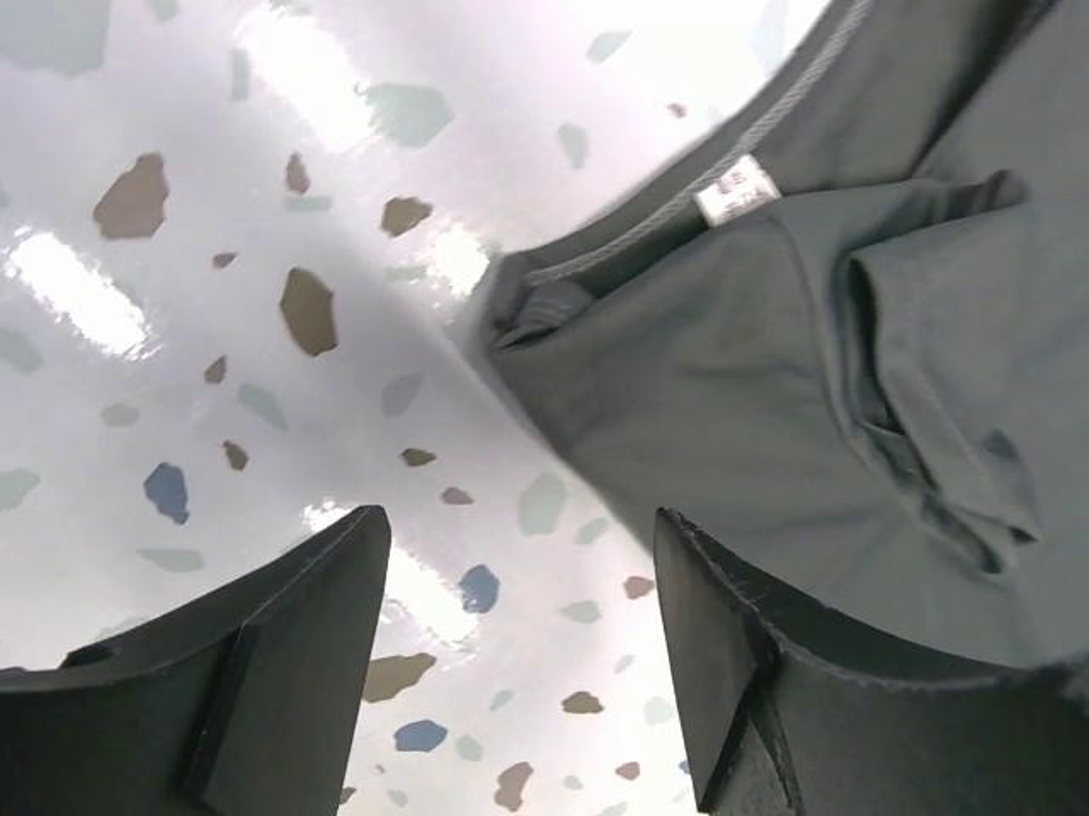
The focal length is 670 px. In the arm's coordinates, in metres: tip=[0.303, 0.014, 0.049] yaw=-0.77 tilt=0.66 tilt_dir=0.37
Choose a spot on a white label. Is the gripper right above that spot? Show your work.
White label: pixel (742, 187)
Going straight down, the gripper lands at: (478, 466)
Error right in the picture ≈ 0.078 m
Error up in the picture ≈ 0.077 m
Picture right, in the arm's axes = (cos(yaw), sin(yaw)) = (cos(-0.77), sin(-0.77)) = (0.718, -0.696)
Picture up, in the arm's axes = (-sin(yaw), cos(yaw)) = (0.696, 0.718)
Move = error right · picture right + error up · picture up = 0.078 · (0.718, -0.696) + 0.077 · (0.696, 0.718) = (0.110, 0.001) m
New position = tip + move = (0.303, 0.014) + (0.110, 0.001) = (0.413, 0.015) m
Distance to move = √(0.110² + 0.001²) = 0.110 m
Lined up (within 0.02 m)? 0.110 ≥ 0.02, so no
